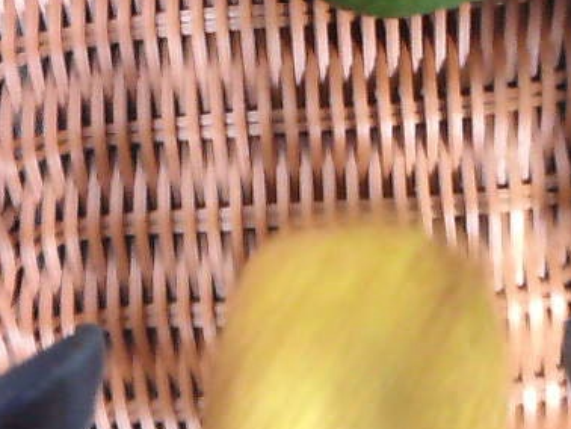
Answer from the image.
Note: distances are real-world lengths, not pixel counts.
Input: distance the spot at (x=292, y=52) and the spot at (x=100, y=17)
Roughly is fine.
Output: A string stretched from the spot at (x=292, y=52) to the spot at (x=100, y=17) would measure 45 millimetres.
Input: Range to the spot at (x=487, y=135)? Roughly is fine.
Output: From the viewpoint of this photo, the spot at (x=487, y=135) is 155 millimetres away.
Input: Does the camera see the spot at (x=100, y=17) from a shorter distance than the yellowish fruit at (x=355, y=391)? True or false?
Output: false
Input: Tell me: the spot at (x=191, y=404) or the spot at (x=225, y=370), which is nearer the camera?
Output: Checking the spot at (x=191, y=404) against the spot at (x=225, y=370), the one with less depth is the spot at (x=225, y=370).
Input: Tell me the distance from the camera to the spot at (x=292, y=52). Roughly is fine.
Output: The distance from the camera to the spot at (x=292, y=52) comes out to 158 millimetres.
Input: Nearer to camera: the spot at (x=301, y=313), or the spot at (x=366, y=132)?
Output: In the depth comparison of the spot at (x=301, y=313) and the spot at (x=366, y=132), the closer one is the spot at (x=301, y=313).
